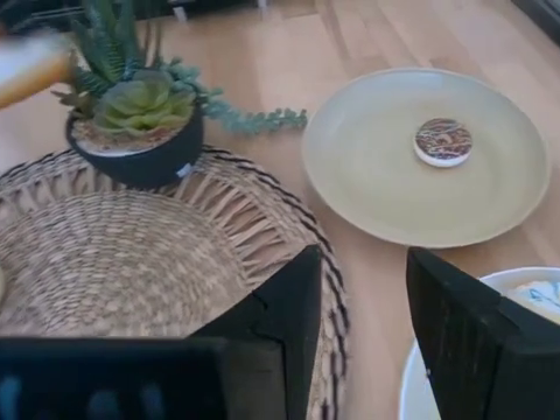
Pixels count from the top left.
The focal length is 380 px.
**Question:** Need to align with the potted spiky green plant: what's my horizontal and vertical correction? Round it.
**Answer:** left by 15cm; up by 2cm

**Question:** For the next grasp on the small brown-streaked donut, shift left or shift right?
**Answer:** right

**Question:** Compute the distance along the gripper's forward axis from the finger tips to the potted spiky green plant. Round it.
**Answer:** 17cm

**Question:** After going 10cm forward, am I still short of the small brown-streaked donut?
**Answer:** yes

**Question:** What distance along the pointing axis separates the jaws from the yellow plate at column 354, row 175? Round it.
**Answer:** 21cm

